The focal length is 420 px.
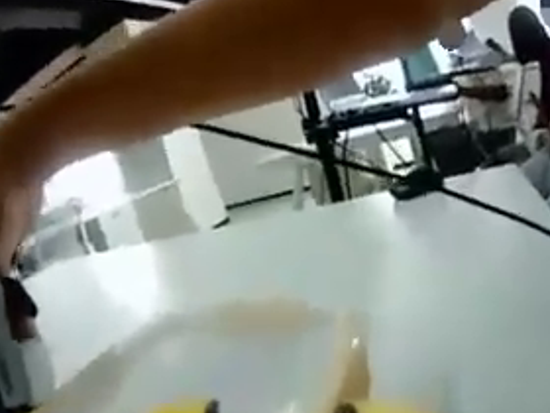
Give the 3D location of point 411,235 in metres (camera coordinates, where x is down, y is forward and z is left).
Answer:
(0.033, 0.460, -0.158)

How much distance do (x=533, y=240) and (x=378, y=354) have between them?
196 millimetres

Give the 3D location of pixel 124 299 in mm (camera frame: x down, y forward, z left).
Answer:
(139, 582, 226)

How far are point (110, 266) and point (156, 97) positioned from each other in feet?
2.40

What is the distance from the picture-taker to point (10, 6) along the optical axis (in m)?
2.89

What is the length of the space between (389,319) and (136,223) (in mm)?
3285

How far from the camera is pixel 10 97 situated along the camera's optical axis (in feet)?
15.80

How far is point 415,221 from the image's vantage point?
1.644ft

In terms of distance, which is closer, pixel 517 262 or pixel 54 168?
pixel 54 168

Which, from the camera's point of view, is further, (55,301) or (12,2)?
(12,2)

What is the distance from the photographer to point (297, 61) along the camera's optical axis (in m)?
0.21

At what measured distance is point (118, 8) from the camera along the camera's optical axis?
4.10 meters

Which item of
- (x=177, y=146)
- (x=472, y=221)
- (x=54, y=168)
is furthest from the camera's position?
(x=177, y=146)

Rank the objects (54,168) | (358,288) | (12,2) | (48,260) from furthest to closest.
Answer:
(12,2) → (48,260) → (358,288) → (54,168)

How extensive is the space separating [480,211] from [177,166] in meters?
4.33

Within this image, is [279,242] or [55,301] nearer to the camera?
[279,242]

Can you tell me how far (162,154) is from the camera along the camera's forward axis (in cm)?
447.3

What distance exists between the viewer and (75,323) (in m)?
0.54

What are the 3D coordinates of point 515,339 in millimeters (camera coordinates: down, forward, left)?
(83, 218, -151)

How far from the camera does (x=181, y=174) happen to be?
14.945 feet

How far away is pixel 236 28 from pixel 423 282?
10.23 inches

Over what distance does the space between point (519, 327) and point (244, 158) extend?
491.9cm

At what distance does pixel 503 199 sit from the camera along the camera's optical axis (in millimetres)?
462
